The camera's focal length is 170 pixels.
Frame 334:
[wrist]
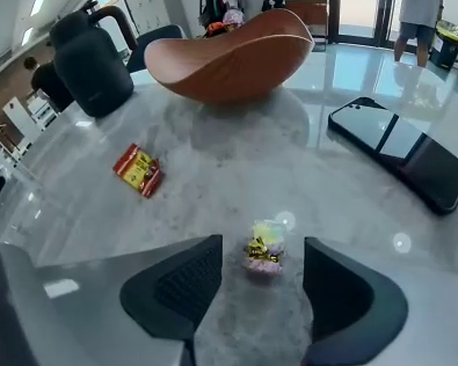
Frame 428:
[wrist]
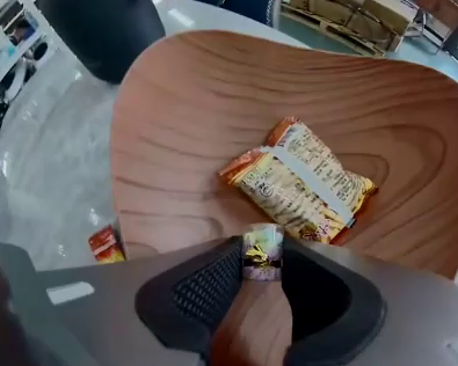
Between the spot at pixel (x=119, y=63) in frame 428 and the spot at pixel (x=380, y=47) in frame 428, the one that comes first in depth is the spot at pixel (x=119, y=63) in frame 428.
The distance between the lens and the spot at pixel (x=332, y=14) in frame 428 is 0.85 metres.
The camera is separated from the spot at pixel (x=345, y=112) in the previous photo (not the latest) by 0.16 metres.
